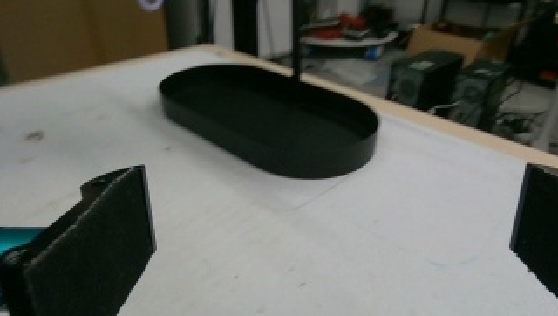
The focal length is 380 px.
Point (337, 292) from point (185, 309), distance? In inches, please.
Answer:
roughly 3.8 in
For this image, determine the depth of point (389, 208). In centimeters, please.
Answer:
Maybe 31.8 cm.
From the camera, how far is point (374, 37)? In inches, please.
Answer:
117.2 in, roughly.
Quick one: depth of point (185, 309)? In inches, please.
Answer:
I'd say 9.2 in.
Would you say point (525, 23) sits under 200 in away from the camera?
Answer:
Yes
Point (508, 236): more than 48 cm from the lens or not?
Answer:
No
